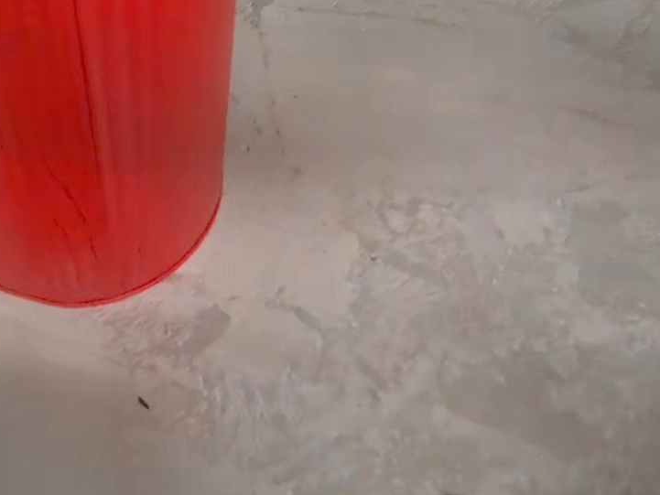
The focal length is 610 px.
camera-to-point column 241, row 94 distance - 9.6 in
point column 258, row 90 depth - 9.7 in
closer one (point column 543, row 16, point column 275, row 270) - point column 275, row 270
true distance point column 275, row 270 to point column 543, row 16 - 6.8 in
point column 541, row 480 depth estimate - 7.5 in
